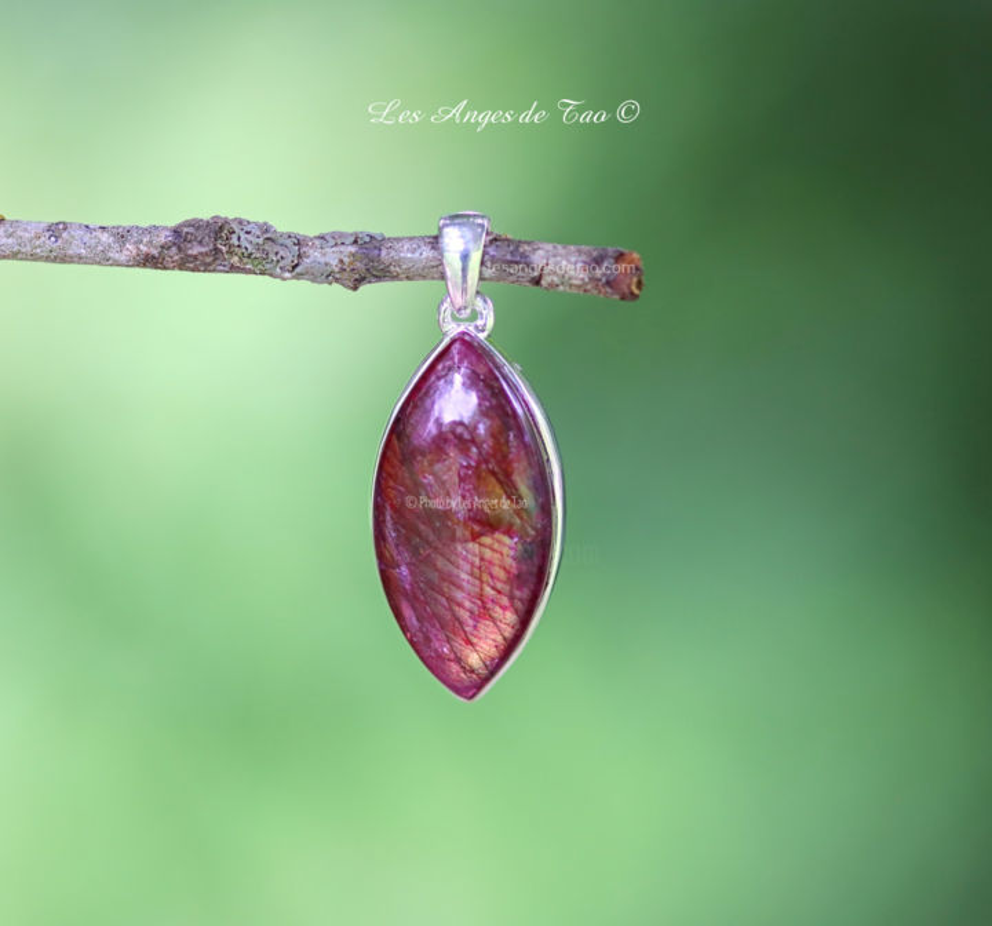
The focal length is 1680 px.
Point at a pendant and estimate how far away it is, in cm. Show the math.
Position in the image: (467, 489)
Opposite edges: (463, 212), (467, 700)
Apparent size = √((467 - 463)² + (700 - 212)²) = 488 px
True size ≈ 4.3 cm
Depth = focal length × true size / apparent size = 1680 × 4.3 / 488 = 14.8 cm
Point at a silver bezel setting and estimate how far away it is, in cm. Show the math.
Position in the image: (549, 467)
Opposite edges: (463, 327), (529, 638)
Apparent size = √((529 - 463)² + (638 - 327)²) = 318 px
True size ≈ 2.8 cm
Depth = focal length × true size / apparent size = 1680 × 2.8 / 318 = 14.8 cm
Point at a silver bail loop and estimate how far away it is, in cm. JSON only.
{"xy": [462, 256], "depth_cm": 14.0}
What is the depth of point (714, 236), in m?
0.180
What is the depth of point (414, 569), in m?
0.150
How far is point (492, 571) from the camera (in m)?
0.148
